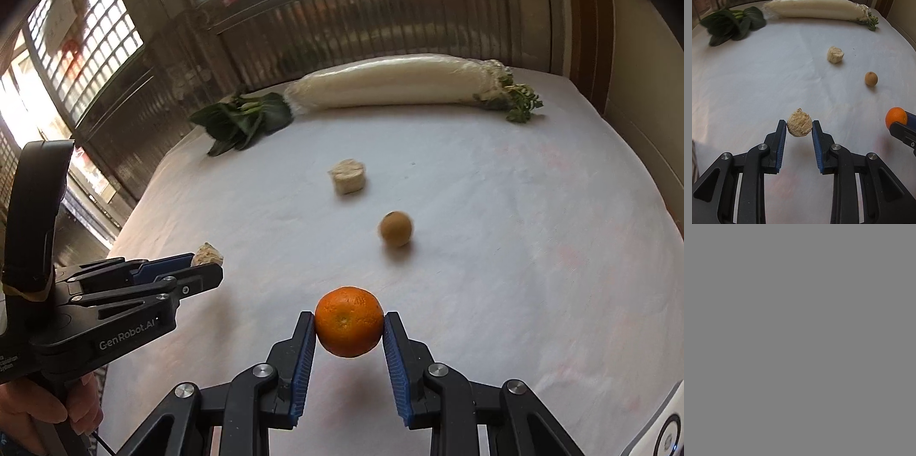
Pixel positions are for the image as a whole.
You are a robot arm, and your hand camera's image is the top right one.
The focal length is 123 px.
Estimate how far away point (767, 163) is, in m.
0.068
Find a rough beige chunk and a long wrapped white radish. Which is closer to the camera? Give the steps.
Rough beige chunk: pixel (799, 125), depth ≈ 11.2 cm
Long wrapped white radish: pixel (815, 7), depth ≈ 25.2 cm
Depths: 11.2 < 25.2
Answer: rough beige chunk
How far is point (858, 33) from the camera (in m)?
0.268
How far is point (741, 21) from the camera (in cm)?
22.9
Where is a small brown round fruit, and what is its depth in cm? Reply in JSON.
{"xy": [871, 78], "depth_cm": 17.7}
